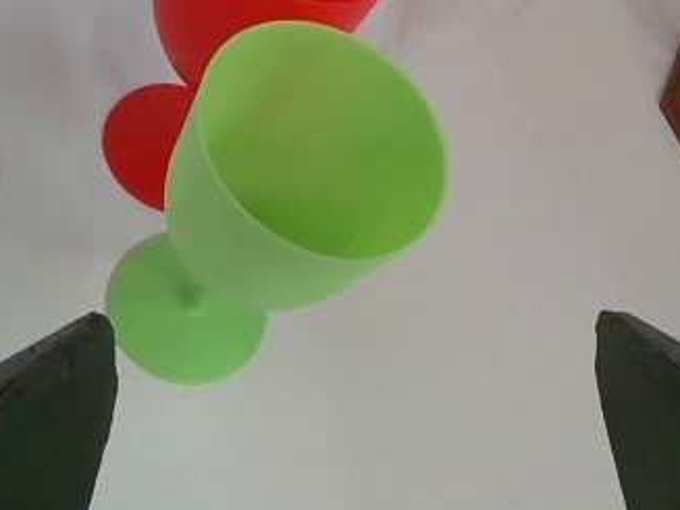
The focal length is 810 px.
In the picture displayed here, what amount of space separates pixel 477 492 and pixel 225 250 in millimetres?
230

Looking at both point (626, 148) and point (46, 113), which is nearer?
point (46, 113)

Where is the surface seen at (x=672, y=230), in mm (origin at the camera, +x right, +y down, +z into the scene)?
(228, -17, 545)

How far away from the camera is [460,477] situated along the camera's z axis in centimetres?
40.9

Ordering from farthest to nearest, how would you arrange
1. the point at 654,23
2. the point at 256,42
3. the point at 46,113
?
the point at 654,23 → the point at 46,113 → the point at 256,42

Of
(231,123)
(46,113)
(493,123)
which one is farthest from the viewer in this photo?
(493,123)

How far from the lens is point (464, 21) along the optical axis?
318 mm

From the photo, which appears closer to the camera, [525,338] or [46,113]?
[46,113]

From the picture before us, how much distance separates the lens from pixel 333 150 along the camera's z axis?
298mm

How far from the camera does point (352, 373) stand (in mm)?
407

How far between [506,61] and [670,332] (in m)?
0.21

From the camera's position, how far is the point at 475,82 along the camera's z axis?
523 millimetres

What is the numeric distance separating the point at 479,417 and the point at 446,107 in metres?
0.19

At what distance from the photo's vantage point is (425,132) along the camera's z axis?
0.27 m

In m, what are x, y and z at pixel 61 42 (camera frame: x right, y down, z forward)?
(-0.141, -0.108, 0.411)

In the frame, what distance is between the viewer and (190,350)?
376mm

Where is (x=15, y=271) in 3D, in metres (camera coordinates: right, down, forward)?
(-0.142, 0.007, 0.359)

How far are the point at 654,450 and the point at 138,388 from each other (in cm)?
27.9

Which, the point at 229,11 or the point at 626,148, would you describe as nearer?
the point at 229,11

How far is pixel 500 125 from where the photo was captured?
517 mm

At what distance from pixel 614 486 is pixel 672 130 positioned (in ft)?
0.92

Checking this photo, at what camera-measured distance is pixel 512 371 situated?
447 millimetres

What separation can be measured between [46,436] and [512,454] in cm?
34.5
